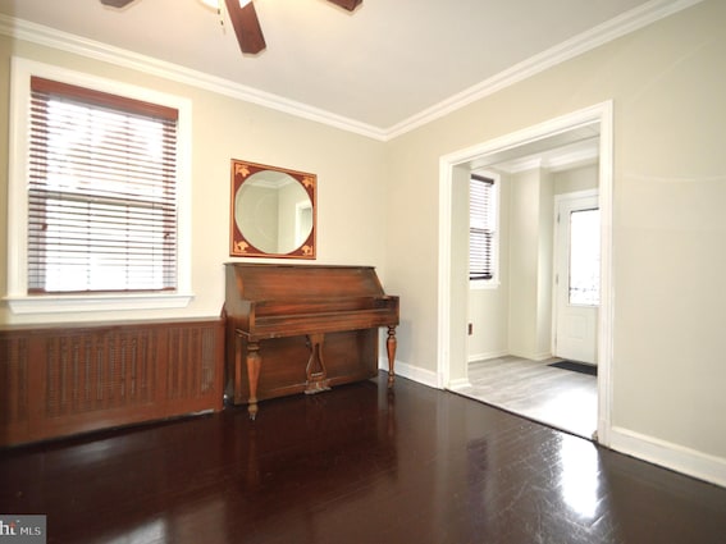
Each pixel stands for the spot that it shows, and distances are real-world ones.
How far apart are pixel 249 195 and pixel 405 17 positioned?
1.82 m

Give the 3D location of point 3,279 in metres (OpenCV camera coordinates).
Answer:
(-2.26, 0.05, 2.31)

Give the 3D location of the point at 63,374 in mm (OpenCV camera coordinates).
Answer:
(-1863, 637, 2281)

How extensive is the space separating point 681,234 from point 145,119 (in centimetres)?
361

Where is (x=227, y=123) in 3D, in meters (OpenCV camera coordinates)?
(-1.14, -1.25, 3.07)

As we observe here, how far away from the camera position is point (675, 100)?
6.56ft

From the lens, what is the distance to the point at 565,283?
4.63 meters

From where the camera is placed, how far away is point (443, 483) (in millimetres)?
1859

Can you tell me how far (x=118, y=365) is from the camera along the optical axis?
2436mm

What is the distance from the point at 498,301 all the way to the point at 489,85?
107 inches

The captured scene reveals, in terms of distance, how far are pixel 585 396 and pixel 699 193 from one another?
1963mm

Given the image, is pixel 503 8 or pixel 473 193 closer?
pixel 503 8

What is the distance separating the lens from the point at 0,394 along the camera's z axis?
2130mm

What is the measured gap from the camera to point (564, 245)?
4.65 m

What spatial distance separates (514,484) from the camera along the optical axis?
1848 mm

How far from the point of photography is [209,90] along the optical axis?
2.99m

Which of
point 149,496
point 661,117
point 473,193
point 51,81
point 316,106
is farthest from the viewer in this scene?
point 473,193

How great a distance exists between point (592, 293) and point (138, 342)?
4.74 metres

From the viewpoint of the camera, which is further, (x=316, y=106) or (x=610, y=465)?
(x=316, y=106)

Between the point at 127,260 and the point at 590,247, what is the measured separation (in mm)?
4857

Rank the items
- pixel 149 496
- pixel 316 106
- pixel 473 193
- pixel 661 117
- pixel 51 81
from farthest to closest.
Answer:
pixel 473 193, pixel 316 106, pixel 51 81, pixel 661 117, pixel 149 496

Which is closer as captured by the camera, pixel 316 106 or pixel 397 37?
pixel 397 37

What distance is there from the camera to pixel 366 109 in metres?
3.47
